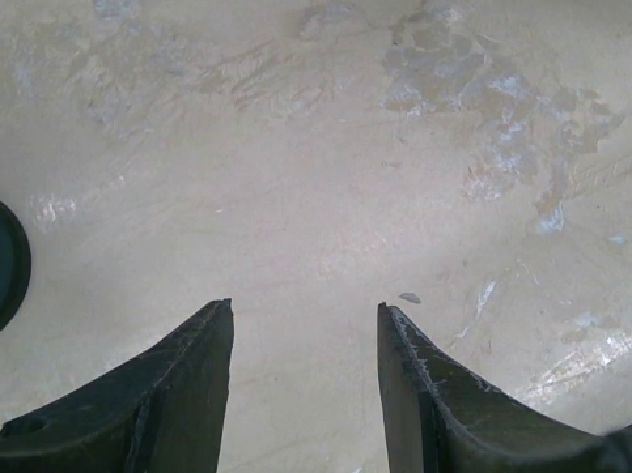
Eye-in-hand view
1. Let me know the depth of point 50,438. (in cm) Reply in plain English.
About 6.6 centimeters.
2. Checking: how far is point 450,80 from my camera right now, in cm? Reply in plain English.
It's 39.3 centimeters away.
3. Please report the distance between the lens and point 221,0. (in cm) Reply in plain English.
I'd estimate 39.8 centimeters.
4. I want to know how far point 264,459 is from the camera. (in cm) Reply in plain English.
That's 35.7 centimeters.
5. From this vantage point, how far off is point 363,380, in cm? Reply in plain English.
Approximately 36.4 centimeters.
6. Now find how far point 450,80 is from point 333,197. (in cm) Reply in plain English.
roughly 12.0 centimeters
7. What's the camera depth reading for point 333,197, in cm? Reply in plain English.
Looks like 38.0 centimeters.
